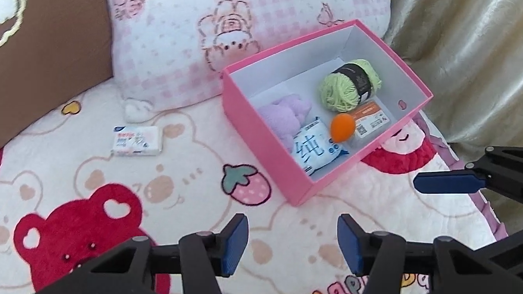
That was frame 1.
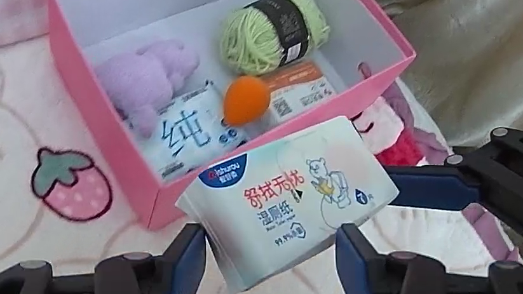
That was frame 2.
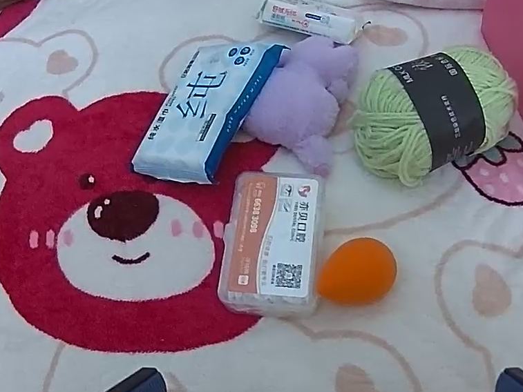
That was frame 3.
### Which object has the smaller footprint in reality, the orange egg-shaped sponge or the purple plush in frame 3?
orange egg-shaped sponge

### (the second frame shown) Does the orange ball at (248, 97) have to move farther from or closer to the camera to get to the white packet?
closer

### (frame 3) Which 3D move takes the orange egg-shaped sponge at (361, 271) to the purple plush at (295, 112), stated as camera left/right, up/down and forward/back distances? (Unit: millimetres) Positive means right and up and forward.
(-42, 108, 46)

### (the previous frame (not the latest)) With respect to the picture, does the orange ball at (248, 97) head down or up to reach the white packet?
down

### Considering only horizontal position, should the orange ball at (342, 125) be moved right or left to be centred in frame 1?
left

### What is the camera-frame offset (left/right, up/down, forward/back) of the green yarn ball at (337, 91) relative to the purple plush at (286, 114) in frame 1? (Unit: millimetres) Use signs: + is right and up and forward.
(84, 40, 10)

